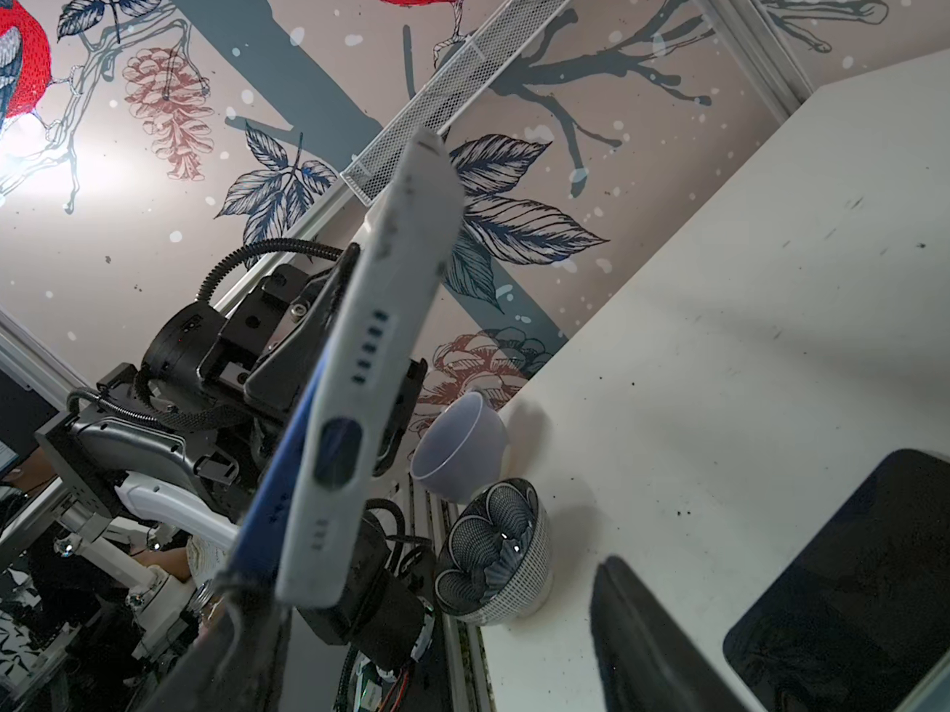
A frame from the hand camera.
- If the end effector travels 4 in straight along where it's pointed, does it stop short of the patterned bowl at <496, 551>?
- yep
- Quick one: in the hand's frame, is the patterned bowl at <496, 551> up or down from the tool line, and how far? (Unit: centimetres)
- down 29.9 cm
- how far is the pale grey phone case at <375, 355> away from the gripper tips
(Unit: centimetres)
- about 5.2 cm
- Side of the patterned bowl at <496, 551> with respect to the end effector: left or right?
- right
